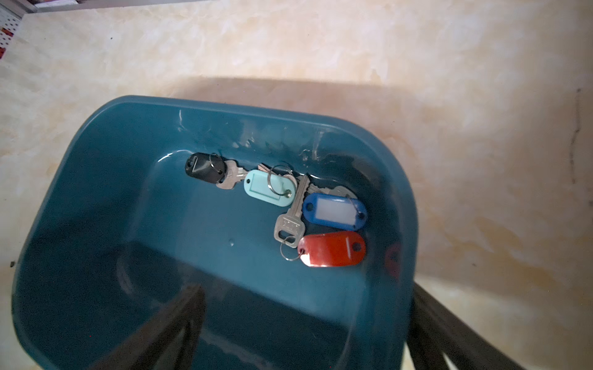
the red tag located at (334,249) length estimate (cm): 4.7
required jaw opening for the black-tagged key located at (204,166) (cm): 2.4
